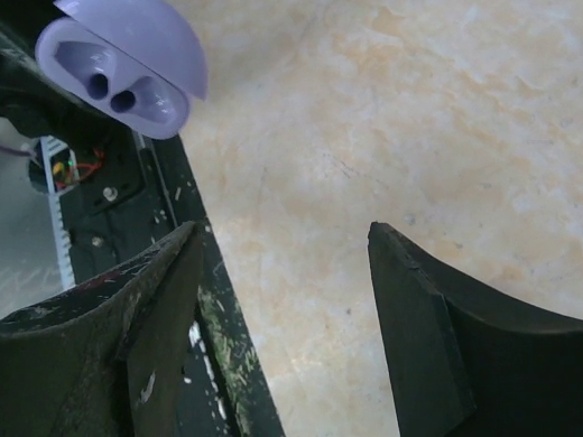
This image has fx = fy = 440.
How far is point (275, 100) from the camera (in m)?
0.446
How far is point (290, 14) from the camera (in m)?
0.479
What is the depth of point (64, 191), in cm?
48.5
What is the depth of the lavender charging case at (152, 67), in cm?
12.4
